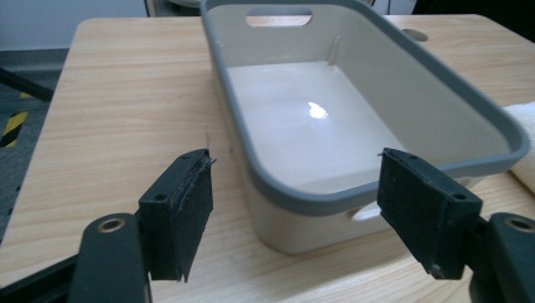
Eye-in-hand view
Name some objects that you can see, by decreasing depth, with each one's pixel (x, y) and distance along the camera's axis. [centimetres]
white plastic bin: [312, 92]; 33.8 cm
white cloth: [530, 177]; 25.8 cm

